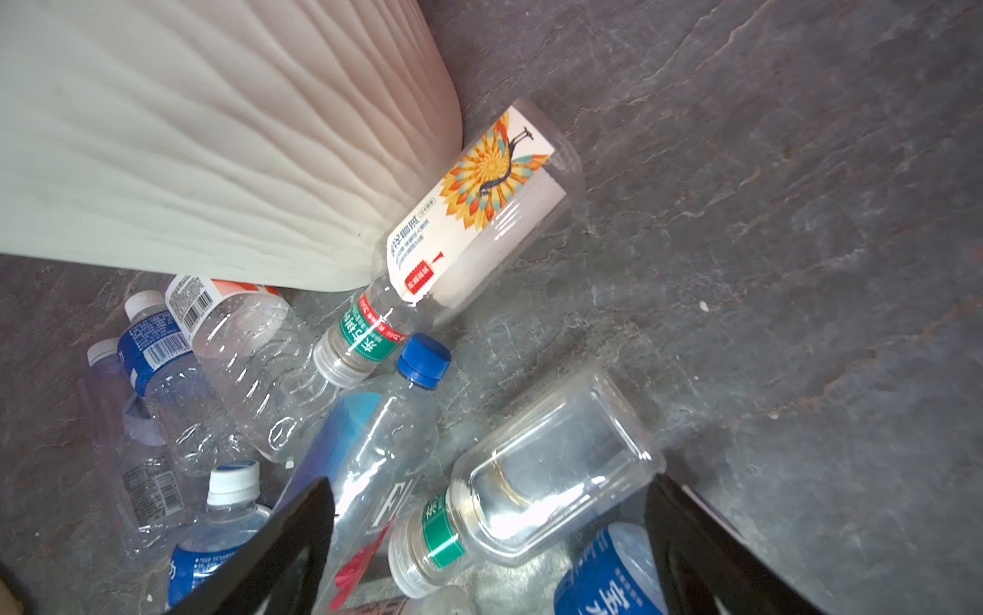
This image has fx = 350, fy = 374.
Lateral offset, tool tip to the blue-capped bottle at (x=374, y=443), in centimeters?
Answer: 6 cm left.
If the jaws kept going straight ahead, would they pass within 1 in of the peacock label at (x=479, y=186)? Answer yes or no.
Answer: No.
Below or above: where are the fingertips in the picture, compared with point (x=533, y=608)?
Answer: Above.
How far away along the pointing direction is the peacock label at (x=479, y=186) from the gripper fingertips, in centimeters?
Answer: 13 cm.
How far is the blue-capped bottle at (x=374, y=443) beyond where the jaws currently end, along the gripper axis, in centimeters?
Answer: 8 cm.
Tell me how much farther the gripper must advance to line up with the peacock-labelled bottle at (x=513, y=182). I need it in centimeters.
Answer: 13 cm.
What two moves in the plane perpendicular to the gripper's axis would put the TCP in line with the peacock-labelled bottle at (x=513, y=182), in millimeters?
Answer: 17 mm right, 56 mm up.
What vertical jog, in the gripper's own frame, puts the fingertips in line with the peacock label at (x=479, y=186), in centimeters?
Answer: 5 cm up.
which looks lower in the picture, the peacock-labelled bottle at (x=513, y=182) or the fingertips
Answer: The fingertips.
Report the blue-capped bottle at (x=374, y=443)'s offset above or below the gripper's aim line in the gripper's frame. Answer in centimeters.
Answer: 7 cm down.
